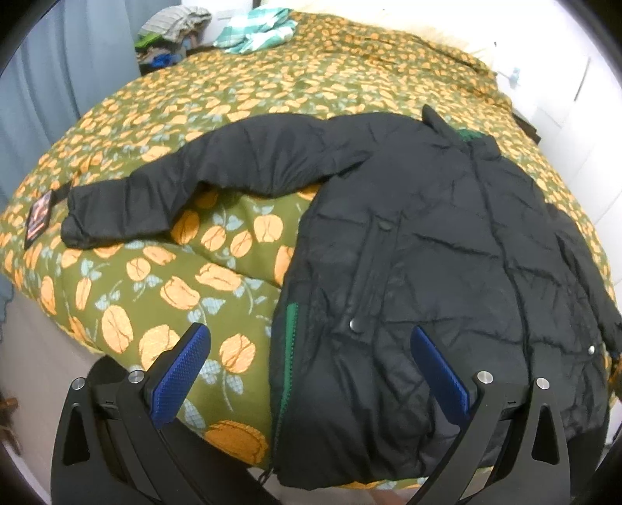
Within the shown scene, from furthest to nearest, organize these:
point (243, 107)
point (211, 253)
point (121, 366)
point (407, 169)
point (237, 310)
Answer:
point (243, 107) > point (407, 169) > point (211, 253) > point (237, 310) > point (121, 366)

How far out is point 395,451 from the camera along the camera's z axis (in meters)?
0.112

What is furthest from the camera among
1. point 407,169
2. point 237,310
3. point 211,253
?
point 407,169

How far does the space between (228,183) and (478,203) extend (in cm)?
32.4

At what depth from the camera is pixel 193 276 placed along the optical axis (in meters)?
0.199

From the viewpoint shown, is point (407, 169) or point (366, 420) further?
point (407, 169)

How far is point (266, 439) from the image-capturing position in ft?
0.431

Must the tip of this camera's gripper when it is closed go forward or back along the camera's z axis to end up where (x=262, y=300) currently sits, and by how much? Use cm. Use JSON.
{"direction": "forward", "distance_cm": 6.8}

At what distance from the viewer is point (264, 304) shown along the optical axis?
0.642 feet

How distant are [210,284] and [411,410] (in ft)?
0.620

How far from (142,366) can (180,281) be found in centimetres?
8.3

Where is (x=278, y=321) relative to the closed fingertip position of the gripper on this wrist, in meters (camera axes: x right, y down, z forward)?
(-0.023, 0.013, 0.043)

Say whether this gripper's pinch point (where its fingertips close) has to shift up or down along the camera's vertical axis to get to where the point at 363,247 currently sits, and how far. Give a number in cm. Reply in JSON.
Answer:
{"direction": "up", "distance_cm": 4.4}

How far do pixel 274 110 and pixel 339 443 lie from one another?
46.6cm

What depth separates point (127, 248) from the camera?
188mm

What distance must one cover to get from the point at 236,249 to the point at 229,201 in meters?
0.060

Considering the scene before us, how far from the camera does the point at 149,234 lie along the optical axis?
0.677 feet

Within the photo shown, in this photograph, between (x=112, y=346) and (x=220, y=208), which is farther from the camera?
(x=220, y=208)

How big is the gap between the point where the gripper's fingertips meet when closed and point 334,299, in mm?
53

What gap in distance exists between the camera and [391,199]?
0.256 meters

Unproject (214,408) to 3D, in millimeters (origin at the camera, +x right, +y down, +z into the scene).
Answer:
(-65, 105, 133)

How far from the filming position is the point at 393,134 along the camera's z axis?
1.125ft

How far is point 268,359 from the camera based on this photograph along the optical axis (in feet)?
0.530

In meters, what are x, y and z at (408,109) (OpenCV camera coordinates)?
(0.250, -0.369, 0.480)

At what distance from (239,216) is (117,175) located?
243mm

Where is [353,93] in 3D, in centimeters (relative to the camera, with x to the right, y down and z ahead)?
(11.0, -40.1, 48.3)

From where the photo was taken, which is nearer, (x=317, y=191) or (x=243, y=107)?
(x=317, y=191)
